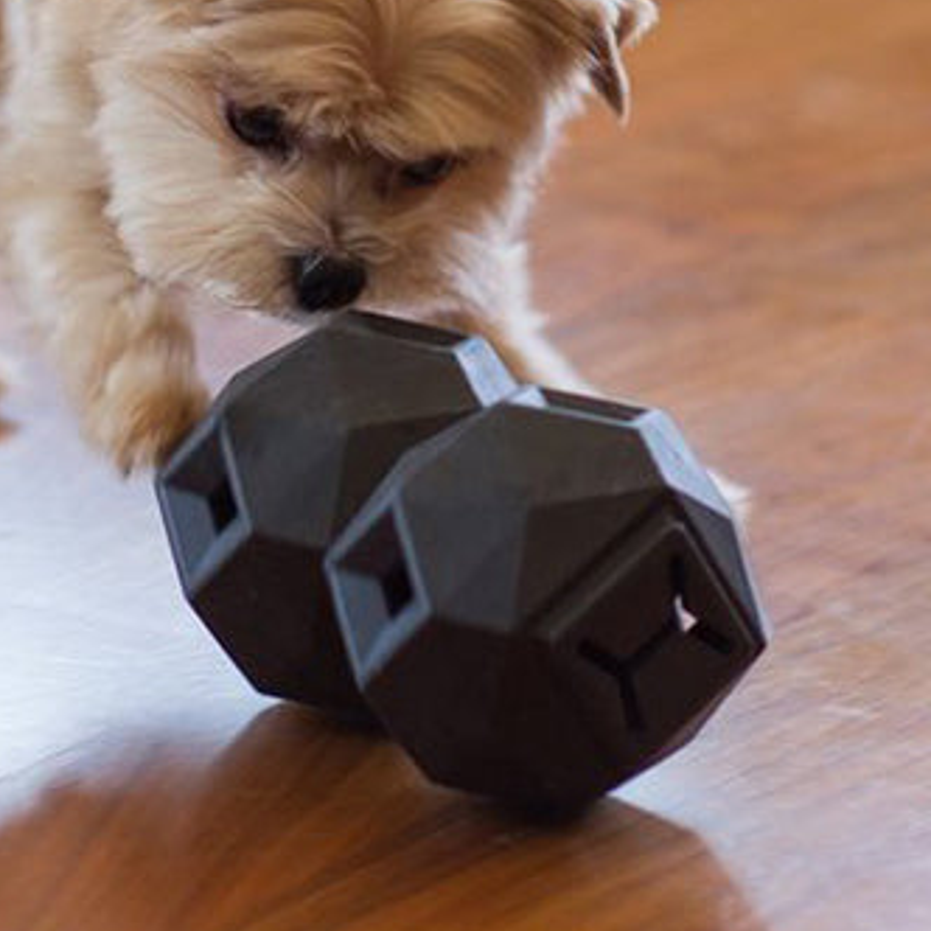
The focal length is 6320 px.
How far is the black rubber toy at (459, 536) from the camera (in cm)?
124.9
